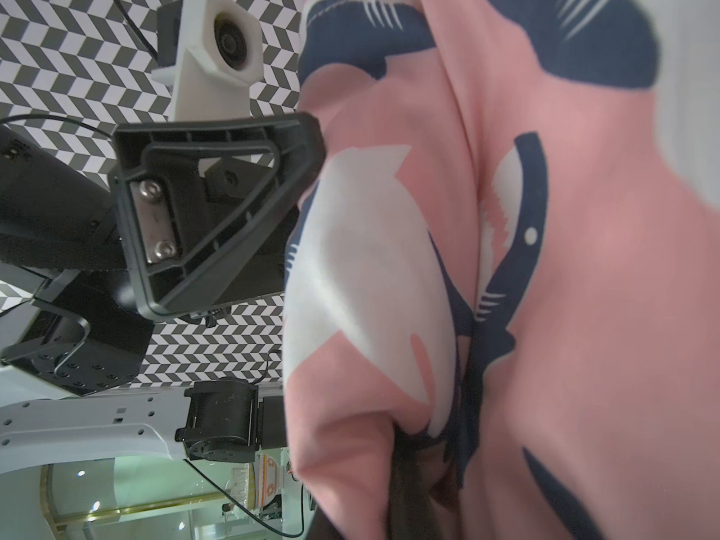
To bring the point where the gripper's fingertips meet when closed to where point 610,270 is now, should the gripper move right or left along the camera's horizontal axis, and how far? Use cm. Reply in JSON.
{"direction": "right", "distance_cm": 4.3}

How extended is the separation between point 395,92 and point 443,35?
0.016 m

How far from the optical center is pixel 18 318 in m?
0.191

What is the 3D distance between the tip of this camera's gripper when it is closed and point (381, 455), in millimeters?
33

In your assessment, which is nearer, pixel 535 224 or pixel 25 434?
pixel 535 224

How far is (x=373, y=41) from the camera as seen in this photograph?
0.083 metres

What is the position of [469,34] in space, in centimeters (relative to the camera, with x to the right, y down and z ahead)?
(2.5, -5.1, 7.4)

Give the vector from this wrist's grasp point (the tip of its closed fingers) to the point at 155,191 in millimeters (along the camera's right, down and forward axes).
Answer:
(-75, -80, 15)

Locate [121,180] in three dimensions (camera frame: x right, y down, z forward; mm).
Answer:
(-89, -31, 106)

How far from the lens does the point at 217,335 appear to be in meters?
0.722

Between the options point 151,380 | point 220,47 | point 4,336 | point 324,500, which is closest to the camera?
point 324,500

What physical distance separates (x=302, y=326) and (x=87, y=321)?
0.663ft

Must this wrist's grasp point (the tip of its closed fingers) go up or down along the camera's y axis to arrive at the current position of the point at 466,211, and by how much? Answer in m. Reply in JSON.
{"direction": "up", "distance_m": 0.066}

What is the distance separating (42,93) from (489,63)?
655mm

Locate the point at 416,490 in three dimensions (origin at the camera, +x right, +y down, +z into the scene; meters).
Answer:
(0.012, 0.046, 0.069)

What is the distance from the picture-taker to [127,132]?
0.105 meters

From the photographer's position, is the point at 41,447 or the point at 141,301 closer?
the point at 141,301

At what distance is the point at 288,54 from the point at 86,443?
555 millimetres

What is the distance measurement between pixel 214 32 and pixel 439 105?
0.123 metres

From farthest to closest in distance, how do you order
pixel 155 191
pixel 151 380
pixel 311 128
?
pixel 151 380
pixel 155 191
pixel 311 128

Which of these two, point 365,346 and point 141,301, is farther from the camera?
point 141,301

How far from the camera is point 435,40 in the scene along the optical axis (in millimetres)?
80

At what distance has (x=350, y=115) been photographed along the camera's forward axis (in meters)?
0.081

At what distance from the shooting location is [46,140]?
1.478 ft

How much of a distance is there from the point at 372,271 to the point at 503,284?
31mm

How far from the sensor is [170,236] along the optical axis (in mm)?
113

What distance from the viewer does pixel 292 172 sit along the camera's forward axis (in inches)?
3.55
